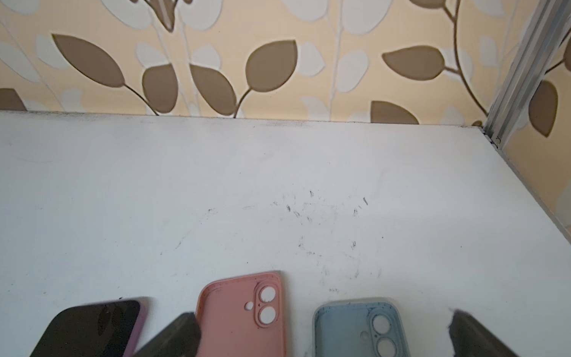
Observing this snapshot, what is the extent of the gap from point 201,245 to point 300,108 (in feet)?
1.05

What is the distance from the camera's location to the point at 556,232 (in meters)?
0.26

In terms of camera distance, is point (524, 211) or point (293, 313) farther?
point (524, 211)

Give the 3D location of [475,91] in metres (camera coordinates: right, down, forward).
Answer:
(0.351, -0.150, 0.430)

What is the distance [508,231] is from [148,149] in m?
0.53

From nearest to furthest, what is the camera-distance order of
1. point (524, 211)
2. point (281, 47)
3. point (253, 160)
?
point (524, 211)
point (253, 160)
point (281, 47)

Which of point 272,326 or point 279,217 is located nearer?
point 272,326

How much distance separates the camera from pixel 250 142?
449mm

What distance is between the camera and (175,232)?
0.31 m

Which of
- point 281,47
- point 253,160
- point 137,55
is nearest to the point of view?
point 253,160

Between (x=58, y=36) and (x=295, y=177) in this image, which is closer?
(x=295, y=177)

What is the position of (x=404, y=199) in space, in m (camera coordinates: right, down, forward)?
(0.156, 0.026, 0.316)

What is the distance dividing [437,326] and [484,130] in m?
0.41

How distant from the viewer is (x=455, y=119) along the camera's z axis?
0.47 m

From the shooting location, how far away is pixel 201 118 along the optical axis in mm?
524

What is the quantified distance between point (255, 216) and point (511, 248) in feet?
0.96

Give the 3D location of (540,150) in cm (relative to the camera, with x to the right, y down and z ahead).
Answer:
(38.3, -3.9, 33.4)

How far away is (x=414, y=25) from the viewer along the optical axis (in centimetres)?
39.5

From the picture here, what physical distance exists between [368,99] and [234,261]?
369mm

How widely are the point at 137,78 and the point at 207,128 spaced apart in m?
0.18

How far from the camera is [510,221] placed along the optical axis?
0.892ft

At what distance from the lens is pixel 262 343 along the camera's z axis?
0.21m

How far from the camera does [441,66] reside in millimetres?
419
